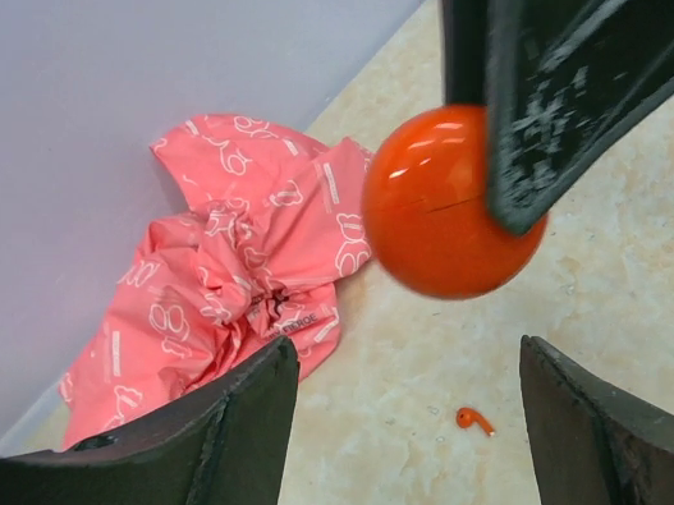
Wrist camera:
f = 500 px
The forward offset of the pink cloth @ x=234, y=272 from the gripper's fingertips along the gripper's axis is 214 millimeters.
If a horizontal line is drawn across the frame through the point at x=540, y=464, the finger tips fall above it.
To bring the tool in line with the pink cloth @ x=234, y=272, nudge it left.
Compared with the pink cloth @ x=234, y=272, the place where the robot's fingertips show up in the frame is lower.
